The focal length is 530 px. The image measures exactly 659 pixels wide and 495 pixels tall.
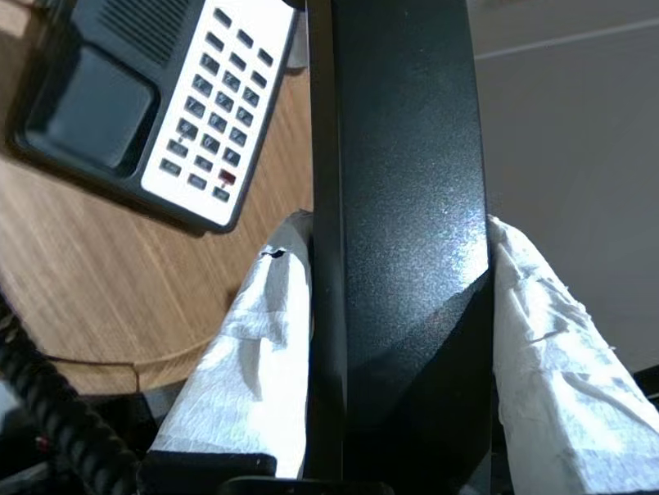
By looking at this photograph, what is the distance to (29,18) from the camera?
28.7cm

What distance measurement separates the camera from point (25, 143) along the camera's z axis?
27.2 centimetres

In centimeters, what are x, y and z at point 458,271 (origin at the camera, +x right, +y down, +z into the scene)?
(2.3, 0.4, 9.4)

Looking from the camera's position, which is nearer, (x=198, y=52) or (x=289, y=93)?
(x=198, y=52)

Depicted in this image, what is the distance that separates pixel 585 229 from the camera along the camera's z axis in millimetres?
933

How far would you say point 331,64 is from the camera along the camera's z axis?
9.4cm

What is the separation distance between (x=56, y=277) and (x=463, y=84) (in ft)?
0.92

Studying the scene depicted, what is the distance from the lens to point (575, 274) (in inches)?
36.98

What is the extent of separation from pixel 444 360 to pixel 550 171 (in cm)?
98.6

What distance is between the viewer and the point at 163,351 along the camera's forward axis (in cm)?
36.9

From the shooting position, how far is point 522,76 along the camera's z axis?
1.03 metres

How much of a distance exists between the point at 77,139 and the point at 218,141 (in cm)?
9.3

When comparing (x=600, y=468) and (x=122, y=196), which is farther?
(x=122, y=196)

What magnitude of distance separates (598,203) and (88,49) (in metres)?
0.88

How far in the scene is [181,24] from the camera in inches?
12.64

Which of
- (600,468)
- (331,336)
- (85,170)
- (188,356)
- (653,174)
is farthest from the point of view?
(653,174)

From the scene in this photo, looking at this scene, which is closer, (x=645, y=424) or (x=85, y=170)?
(x=645, y=424)

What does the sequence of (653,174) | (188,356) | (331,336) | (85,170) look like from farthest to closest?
(653,174) > (188,356) > (85,170) > (331,336)

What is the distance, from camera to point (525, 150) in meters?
1.01

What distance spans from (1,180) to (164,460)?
0.27m

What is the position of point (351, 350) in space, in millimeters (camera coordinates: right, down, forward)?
(4, 17, 89)

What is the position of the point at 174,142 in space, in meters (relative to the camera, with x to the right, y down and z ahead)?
(-0.092, -0.063, 0.327)

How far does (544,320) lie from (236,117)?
31.7 centimetres
